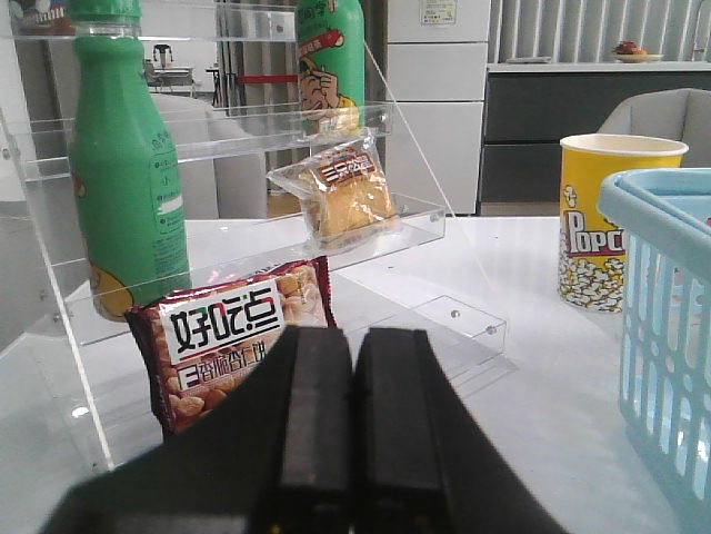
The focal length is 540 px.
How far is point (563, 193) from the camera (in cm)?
59.1
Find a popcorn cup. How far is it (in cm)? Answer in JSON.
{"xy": [591, 260], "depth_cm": 57.8}
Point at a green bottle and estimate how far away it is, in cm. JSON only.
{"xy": [122, 150], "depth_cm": 33.2}
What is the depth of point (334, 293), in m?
0.649
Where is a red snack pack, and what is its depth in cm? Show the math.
Position in the image: (203, 338)
Edge pixels: (148, 370), (333, 317)
Apparent size = sqrt((333 - 148)^2 + (370 - 317)^2) = 192 px
True size ≈ 13.3 cm
Depth = focal length * true size / apparent size = 540 * 13.3 / 192 = 37.4 cm
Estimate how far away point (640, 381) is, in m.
0.375
